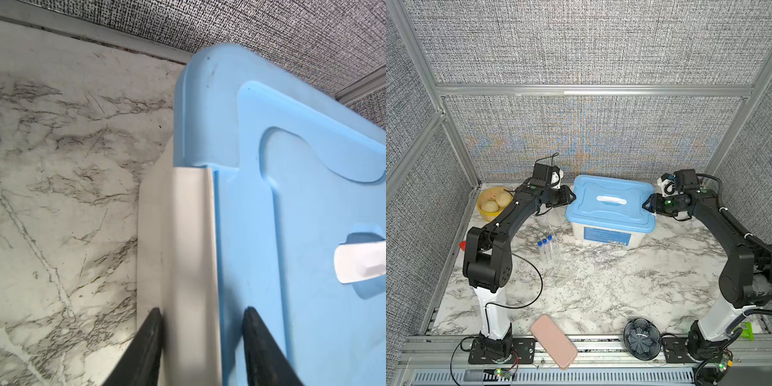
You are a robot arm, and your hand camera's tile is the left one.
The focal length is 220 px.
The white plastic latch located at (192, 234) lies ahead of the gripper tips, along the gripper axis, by 0.9 cm.
